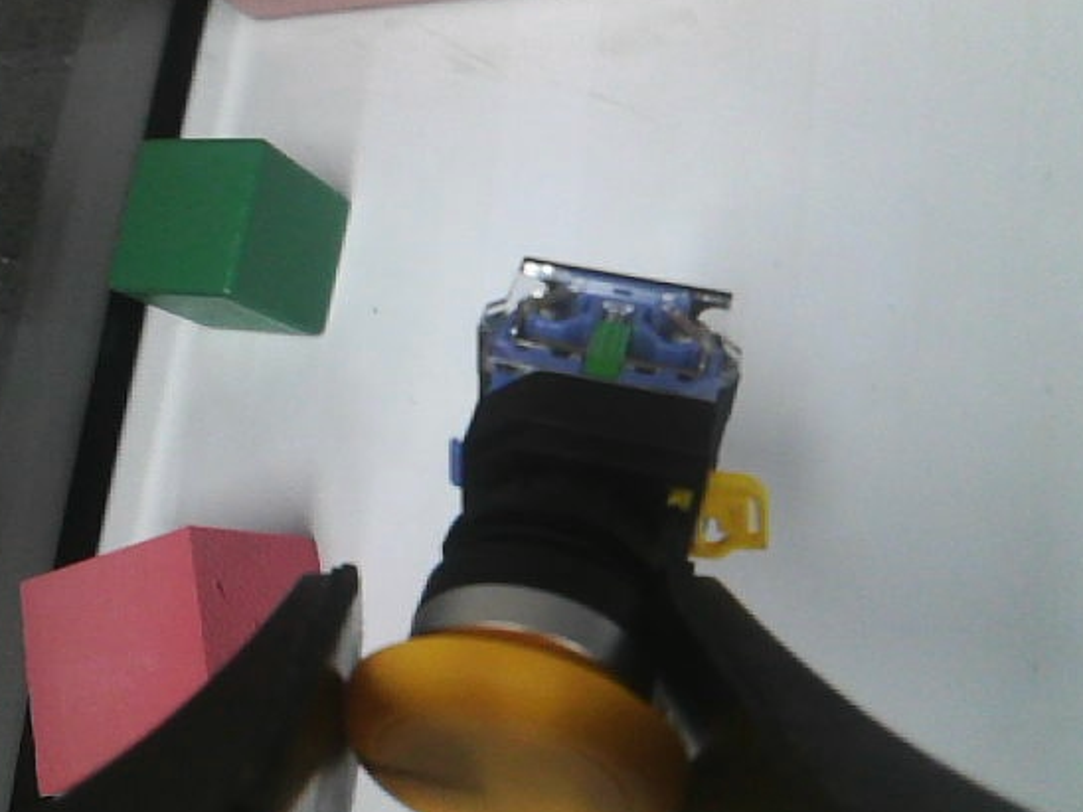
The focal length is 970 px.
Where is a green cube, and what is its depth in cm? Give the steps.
Position in the image: (234, 234)
Edges: (127, 209), (339, 256)
Apparent span = √((339 − 127)² + (256 − 209)²) = 217 px
Actual span ≈ 6.6 cm
Depth = focal length × actual span ÷ apparent span = 970 × 6.6 ÷ 217 = 29.5 cm
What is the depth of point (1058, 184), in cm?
24.4
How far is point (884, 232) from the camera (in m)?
0.259
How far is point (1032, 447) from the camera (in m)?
0.237
